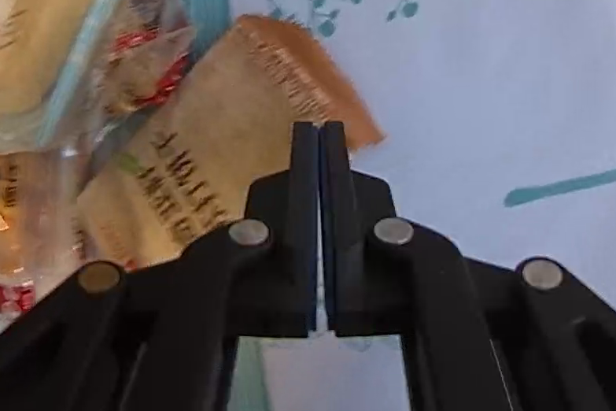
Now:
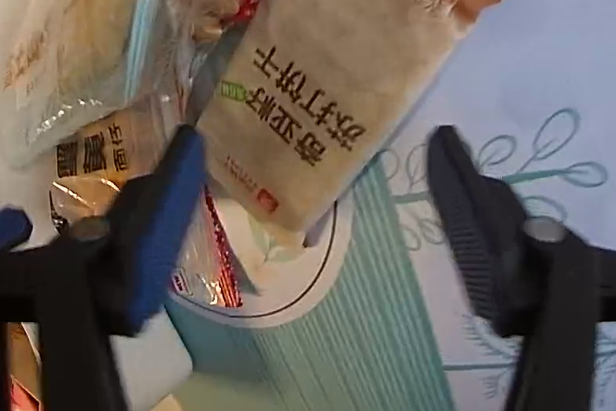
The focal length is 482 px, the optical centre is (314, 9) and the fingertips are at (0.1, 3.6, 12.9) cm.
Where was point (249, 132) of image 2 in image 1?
[131, 204]
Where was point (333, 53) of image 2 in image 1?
[225, 152]
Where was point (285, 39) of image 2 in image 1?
[185, 130]
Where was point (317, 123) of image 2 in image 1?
[194, 210]
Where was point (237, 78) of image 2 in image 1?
[135, 153]
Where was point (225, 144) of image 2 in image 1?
[108, 210]
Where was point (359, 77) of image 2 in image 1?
[242, 178]
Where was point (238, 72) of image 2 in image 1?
[137, 148]
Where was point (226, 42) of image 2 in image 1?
[134, 119]
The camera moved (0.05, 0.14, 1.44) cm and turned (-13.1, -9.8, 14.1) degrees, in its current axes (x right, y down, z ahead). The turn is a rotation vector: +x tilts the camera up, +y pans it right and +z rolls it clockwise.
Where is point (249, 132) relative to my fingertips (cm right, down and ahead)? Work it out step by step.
Match in image 1: (131, 204)
Lens distortion: too large to triangulate
Depth by eye ≈ 15.6 cm
Right of the camera ≈ -2.2 cm
Down from the camera ≈ 4.1 cm
From the fingertips = (right, down, depth) - fingertips = (-2.2, 4.1, 15.6) - (0.1, 3.6, 12.9) = (-2.3, 0.5, 2.7) cm
Between the fingers? no
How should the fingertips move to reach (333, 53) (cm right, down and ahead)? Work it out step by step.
Match in image 1: (225, 152)
Lens distortion: small
Corrected for the turn = (225, 152) rotated by (13.1, 9.8, -14.1) degrees = (332, 44)
Parallax in y = 44 - 53 = -9 px, too small to triangulate
Depth by eye ≈ 14.0 cm
Right of the camera = (x - centre x) × depth / focal length = (333 - 314) × 14.0 / 482 = 0.6 cm
Down from the camera = (y - centre y) × depth / focal length = (53 - 9) × 14.0 / 482 = 1.3 cm
From the fingertips = (right, down, depth) - fingertips = (0.6, 1.3, 14.0) - (0.1, 3.6, 12.9) = (0.5, -2.3, 1.1) cm
Between the fingers? no
